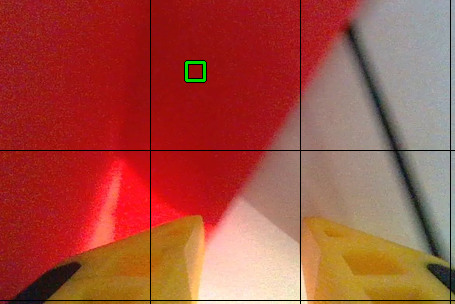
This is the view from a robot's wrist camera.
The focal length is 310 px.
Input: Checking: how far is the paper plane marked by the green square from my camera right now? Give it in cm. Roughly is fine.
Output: 12 centimetres
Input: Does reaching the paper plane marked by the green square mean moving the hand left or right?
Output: left
